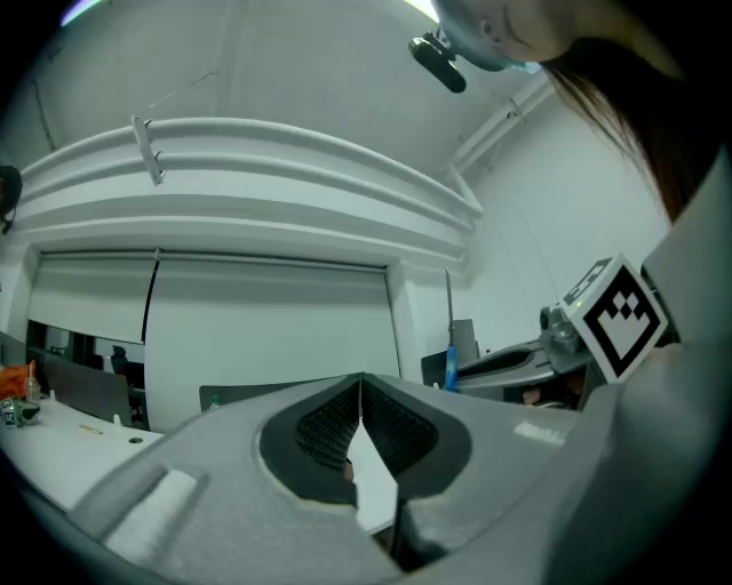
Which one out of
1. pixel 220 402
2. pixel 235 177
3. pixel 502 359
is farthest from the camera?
pixel 235 177

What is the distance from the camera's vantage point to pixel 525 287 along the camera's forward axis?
140.1 cm

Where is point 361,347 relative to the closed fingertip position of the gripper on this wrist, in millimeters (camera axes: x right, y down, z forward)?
(-30, 366, 1119)

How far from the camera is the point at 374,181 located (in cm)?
146.0

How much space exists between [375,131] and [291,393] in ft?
7.05

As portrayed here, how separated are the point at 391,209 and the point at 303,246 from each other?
2.801ft

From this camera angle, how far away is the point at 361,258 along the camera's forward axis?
53.97 inches

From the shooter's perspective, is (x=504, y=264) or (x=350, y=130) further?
(x=504, y=264)

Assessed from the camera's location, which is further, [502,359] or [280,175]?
[280,175]

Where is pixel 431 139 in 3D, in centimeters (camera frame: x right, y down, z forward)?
(75.0, -170.3, 150.0)

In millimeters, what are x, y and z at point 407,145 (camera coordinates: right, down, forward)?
(477, -1627, 1561)

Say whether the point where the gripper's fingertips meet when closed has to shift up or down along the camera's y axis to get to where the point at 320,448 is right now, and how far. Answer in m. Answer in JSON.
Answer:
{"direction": "down", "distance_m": 0.023}

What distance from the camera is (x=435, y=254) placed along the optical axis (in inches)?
69.46

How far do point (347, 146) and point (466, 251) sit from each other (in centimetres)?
186.2

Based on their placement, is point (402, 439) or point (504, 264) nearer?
point (402, 439)

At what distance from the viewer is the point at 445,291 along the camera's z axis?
5.383ft

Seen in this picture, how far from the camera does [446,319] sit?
4.994 ft

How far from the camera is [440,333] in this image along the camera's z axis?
1430mm

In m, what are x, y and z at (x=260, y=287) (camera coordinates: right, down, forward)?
(-0.696, -0.024, 1.046)

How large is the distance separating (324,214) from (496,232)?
1.90 m

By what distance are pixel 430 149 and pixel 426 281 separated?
1.59 m

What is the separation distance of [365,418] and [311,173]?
1.07m

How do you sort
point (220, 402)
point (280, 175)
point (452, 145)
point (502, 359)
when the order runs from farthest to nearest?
point (452, 145), point (280, 175), point (220, 402), point (502, 359)

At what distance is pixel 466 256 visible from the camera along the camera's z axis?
196.1 cm

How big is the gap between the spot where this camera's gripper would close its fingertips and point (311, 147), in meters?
0.99

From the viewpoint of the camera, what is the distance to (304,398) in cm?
7.6

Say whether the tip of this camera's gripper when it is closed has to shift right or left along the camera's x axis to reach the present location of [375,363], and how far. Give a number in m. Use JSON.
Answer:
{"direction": "right", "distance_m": 0.072}
